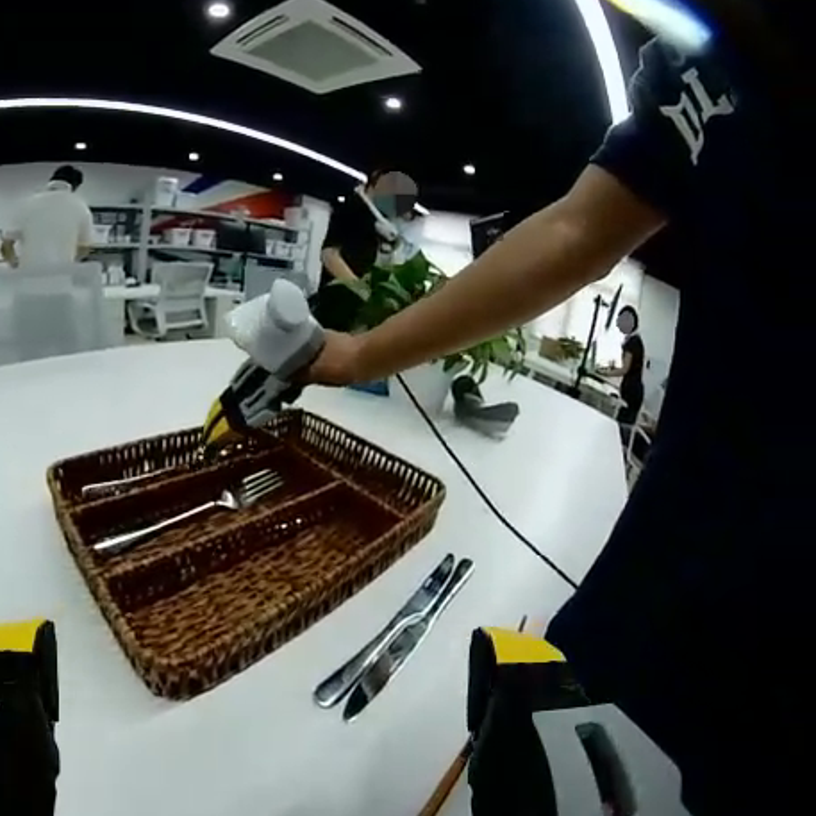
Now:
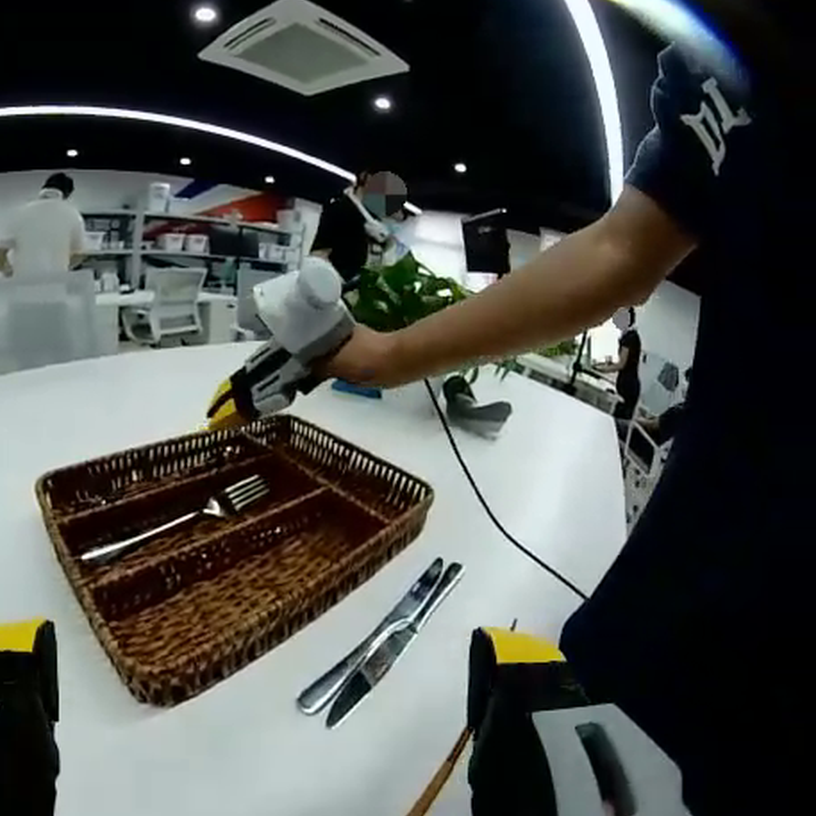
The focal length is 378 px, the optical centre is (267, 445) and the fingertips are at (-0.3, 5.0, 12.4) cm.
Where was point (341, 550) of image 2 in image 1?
[356, 544]
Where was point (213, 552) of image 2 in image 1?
[228, 544]
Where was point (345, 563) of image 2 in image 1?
[362, 556]
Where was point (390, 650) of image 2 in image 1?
[403, 644]
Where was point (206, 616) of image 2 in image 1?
[220, 609]
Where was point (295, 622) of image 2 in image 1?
[312, 614]
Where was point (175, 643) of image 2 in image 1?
[190, 636]
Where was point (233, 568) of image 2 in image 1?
[247, 560]
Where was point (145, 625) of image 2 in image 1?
[159, 617]
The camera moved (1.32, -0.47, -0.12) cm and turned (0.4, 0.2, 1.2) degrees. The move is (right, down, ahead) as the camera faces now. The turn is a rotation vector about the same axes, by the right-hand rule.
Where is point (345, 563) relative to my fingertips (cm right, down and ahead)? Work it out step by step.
Same point in image 1: (362, 556)
Lens distortion: too large to triangulate
Estimated depth ≈ 27.3 cm
Right of the camera ≈ 5.9 cm
Down from the camera ≈ 9.0 cm
Offset = (right, down, depth) - fingertips = (5.9, 9.0, 27.3) - (-0.3, 5.0, 12.4) = (6.2, 4.0, 14.9) cm
Between the fingers? no
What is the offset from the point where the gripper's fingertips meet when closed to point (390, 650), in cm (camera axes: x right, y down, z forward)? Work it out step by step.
Same point in image 1: (403, 644)
Lens distortion: too large to triangulate
Estimated depth ≈ 25.1 cm
Right of the camera ≈ 9.5 cm
Down from the camera ≈ 15.9 cm
Offset = (right, down, depth) - fingertips = (9.5, 15.9, 25.1) - (-0.3, 5.0, 12.4) = (9.8, 10.9, 12.7) cm
Between the fingers? no
